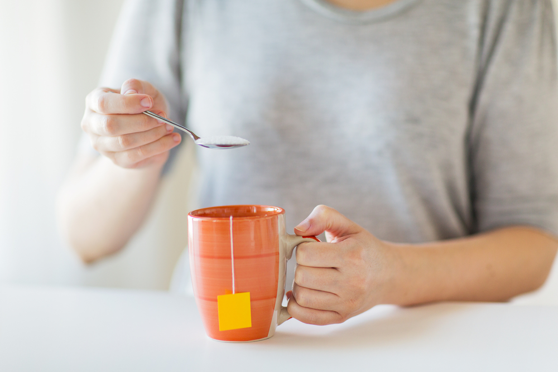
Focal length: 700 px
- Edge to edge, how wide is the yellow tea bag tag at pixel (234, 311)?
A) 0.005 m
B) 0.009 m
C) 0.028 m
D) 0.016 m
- C
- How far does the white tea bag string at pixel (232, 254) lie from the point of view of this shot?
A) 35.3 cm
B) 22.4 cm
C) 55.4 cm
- C
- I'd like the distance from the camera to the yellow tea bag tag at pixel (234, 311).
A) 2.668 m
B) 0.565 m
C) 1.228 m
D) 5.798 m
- B
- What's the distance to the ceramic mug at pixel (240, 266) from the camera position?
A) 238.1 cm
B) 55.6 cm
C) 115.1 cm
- B
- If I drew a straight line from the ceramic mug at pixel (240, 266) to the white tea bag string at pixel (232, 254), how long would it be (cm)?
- 1.3 cm
